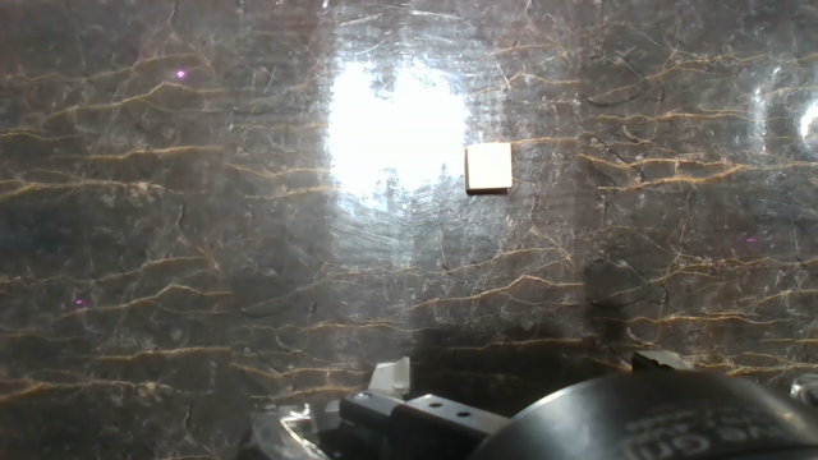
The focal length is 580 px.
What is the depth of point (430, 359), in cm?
42.4
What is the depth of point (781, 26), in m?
0.419
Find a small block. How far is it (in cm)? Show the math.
Position in the image: (490, 176)
Endpoints: (465, 166), (511, 166)
Size in the image = 511 − 465 = 46 px
Actual size ≈ 3.1 cm
Distance = focal length × actual size ÷ size in the image = 580 × 3.1 ÷ 46 = 39.1 cm
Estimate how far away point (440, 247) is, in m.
0.423
